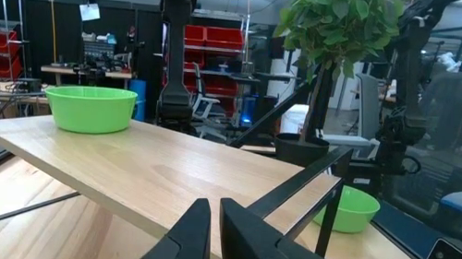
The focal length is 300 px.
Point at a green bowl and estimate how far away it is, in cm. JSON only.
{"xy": [91, 109], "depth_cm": 36.3}
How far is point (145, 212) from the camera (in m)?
0.202
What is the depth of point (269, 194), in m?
0.232
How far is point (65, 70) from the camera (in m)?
3.383
